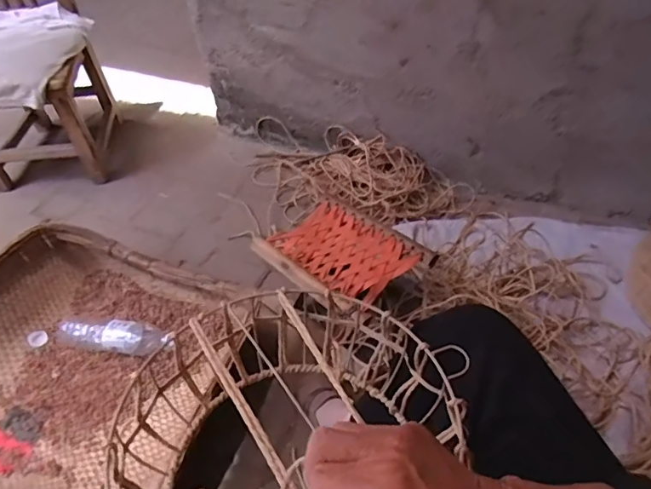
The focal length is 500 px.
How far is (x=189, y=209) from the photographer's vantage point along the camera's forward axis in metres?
1.342

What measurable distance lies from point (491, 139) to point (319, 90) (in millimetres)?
463

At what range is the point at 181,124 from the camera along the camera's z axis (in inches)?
64.41

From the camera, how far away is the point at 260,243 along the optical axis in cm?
97.4

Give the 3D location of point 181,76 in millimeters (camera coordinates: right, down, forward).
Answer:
(-579, -680, 2044)

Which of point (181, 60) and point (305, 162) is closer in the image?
point (305, 162)

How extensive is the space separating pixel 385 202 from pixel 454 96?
0.308 m

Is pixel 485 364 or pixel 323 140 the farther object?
pixel 323 140

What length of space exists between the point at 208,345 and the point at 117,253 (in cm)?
72.3

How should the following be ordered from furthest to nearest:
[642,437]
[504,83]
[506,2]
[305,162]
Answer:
1. [305,162]
2. [504,83]
3. [506,2]
4. [642,437]

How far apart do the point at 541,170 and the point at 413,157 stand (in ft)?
1.105

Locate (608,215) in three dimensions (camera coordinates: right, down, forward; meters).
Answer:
(0.752, -0.078, 1.279)

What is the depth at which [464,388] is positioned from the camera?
0.443 metres

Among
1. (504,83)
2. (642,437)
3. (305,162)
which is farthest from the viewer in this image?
(305,162)

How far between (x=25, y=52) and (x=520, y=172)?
4.225ft

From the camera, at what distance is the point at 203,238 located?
4.190ft

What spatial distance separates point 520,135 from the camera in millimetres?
1205

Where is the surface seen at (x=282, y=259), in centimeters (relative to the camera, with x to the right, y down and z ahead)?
(-8.1, 2.8, 94.4)

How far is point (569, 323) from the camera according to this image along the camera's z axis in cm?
101.7

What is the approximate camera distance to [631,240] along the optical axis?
1227mm

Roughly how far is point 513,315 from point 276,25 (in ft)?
2.880

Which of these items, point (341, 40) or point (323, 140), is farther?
point (323, 140)

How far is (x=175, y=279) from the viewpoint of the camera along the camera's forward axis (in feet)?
3.385
